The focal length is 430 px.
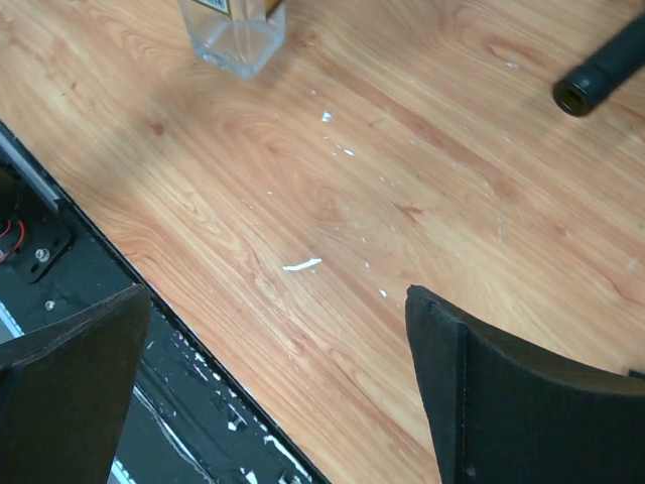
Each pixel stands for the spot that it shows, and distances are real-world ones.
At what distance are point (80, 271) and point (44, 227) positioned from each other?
6.4 centimetres

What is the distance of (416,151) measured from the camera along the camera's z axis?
0.371m

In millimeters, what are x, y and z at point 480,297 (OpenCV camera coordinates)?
(120, 43, 340)

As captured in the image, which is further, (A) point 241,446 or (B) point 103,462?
(A) point 241,446

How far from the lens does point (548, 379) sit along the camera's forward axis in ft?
0.238

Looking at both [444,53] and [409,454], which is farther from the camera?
[444,53]

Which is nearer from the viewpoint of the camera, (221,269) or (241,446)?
(241,446)

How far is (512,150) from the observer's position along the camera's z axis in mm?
356

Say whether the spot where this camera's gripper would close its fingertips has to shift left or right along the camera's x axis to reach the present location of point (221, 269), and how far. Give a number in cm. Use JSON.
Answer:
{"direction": "left", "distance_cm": 7.6}

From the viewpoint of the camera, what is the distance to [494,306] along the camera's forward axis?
337 millimetres

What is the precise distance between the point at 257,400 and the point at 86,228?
0.809ft

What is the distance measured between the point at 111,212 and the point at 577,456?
0.442m

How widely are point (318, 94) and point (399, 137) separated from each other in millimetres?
87

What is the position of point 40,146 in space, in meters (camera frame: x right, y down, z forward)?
(-0.313, -0.106, 0.458)

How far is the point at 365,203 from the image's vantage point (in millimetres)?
372

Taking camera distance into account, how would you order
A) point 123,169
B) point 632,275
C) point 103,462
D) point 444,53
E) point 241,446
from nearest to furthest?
1. point 103,462
2. point 632,275
3. point 241,446
4. point 444,53
5. point 123,169

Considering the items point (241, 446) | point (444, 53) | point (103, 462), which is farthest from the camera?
point (444, 53)

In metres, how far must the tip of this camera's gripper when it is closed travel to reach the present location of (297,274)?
0.224

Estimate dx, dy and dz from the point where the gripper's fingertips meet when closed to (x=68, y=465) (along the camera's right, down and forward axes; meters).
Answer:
(-0.041, 0.031, -0.057)

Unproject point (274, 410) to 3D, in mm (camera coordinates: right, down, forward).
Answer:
(-40, 138, 354)

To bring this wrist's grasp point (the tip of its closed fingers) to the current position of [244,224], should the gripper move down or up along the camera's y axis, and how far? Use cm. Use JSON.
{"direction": "up", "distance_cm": 3.5}

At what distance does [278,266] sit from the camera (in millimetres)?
376

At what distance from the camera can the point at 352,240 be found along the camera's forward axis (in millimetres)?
368

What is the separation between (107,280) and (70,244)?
0.195ft

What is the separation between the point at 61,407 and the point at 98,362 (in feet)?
0.057

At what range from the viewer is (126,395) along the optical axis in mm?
124

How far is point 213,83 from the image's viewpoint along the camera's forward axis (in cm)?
42.6
